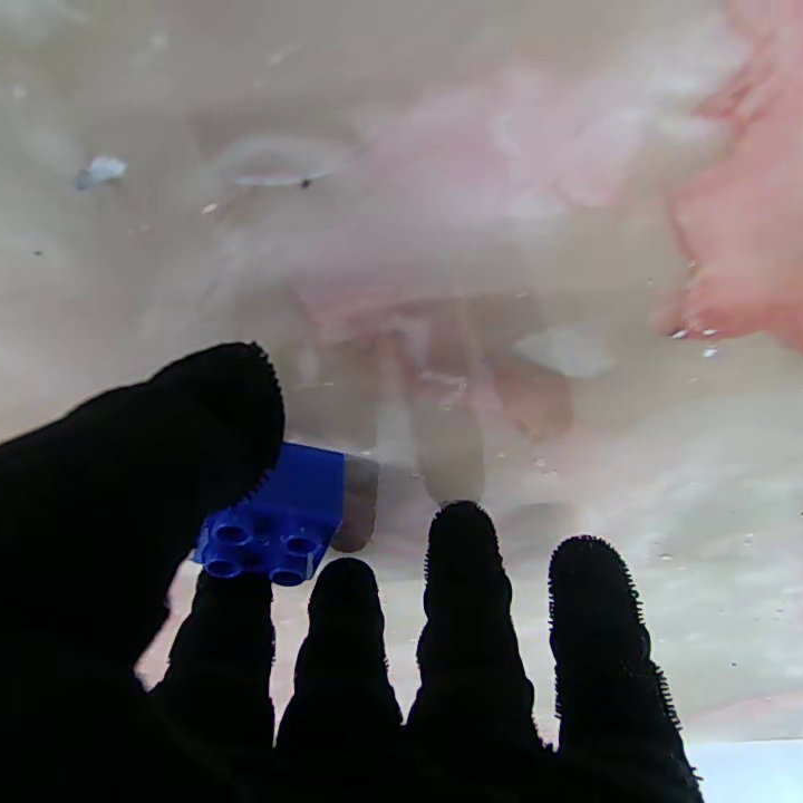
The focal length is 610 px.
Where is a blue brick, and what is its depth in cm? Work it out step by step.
Pixel: (274, 516)
Edges: (260, 574), (288, 442)
Size in pixels = √((288 - 260)² + (574 - 442)²) = 135 px
Physical size ≈ 3.5 cm
Depth = focal length · physical size / size in pixels = 610 · 3.5 / 135 = 15.8 cm
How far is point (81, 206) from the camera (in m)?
0.109
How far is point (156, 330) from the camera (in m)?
0.129
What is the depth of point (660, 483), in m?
0.165
